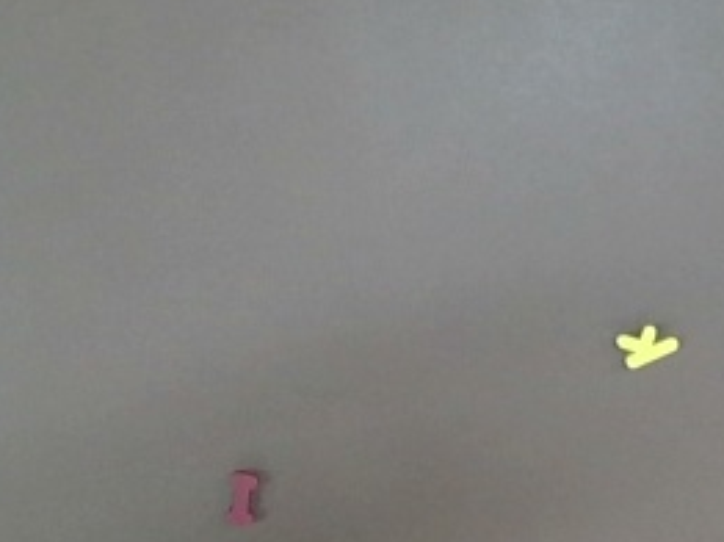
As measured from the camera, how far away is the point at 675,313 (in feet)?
2.045

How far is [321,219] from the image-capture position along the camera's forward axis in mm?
642

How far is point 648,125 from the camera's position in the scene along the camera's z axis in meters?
0.613

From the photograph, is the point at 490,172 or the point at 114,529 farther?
the point at 114,529

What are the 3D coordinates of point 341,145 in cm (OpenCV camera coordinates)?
(-1.0, -7.3, 63.6)

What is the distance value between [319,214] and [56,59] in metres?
0.174

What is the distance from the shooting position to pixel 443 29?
0.621 m

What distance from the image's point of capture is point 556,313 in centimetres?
63.2

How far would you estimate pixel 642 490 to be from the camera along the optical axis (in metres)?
0.638

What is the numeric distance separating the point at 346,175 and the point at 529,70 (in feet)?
0.403

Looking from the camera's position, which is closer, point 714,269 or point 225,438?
point 714,269

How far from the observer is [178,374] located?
66.2 cm

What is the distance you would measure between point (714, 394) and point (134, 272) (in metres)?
0.354

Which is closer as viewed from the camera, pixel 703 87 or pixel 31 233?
pixel 703 87

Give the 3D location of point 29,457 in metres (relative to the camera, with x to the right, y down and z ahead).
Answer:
(-0.197, 0.113, 0.679)

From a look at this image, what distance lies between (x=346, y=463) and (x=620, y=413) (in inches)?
6.64

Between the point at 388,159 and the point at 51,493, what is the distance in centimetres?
28.8

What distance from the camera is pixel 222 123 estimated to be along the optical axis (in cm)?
64.3

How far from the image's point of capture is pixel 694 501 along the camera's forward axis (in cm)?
63.5

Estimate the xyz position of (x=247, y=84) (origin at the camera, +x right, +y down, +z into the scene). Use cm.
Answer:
(-6.4, -10.8, 63.8)

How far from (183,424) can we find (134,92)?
0.198m
